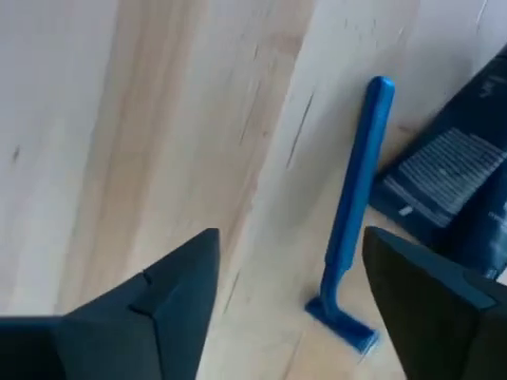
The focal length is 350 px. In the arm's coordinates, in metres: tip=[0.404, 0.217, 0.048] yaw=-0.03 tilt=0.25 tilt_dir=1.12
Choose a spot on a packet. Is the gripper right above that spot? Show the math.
Packet: pixel (480, 153)
Where the gripper would land: (278, 214)
Error right in the picture ≈ 0.083 m
Error up in the picture ≈ 0.030 m
Picture right, in the arm's axes = (cos(yaw), sin(yaw)) = (cos(-0.03), sin(-0.03)) = (1.000, -0.030)
Picture up, in the arm's axes = (-sin(yaw), cos(yaw)) = (0.030, 1.000)
Move = error right · picture right + error up · picture up = 0.083 · (1.000, -0.030) + 0.030 · (0.030, 1.000) = (0.084, 0.028) m
New position = tip + move = (0.404, 0.217) + (0.084, 0.028) = (0.488, 0.245) m
Length of the move = √(0.084² + 0.028²) = 0.089 m
Lined up (within 0.02 m)? 0.089 ≥ 0.02, so no
